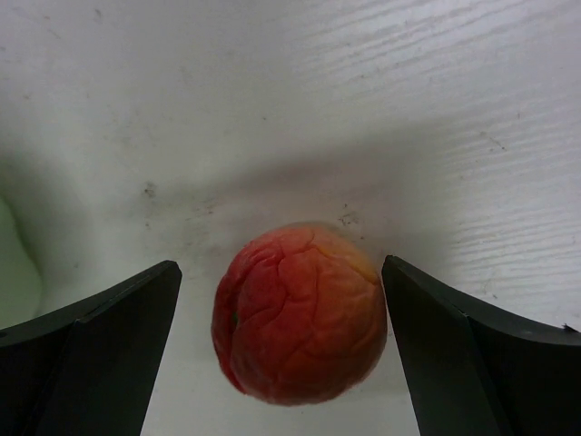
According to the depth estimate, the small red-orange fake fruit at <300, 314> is 11.7 centimetres from the camera.
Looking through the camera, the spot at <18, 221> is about 19.8 centimetres away.
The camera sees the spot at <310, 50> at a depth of 13.7 centimetres.
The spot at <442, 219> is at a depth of 14.4 centimetres.
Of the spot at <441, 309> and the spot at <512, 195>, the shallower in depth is the spot at <441, 309>.
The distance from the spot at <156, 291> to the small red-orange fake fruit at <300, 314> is 5.1 centimetres.
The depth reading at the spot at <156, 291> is 12.5 centimetres.
